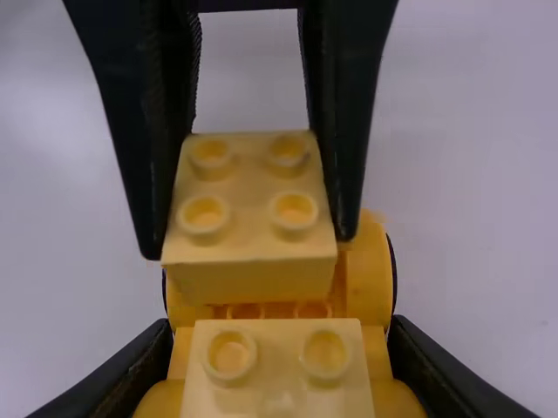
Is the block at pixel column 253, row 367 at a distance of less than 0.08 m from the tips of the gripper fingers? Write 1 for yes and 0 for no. 1
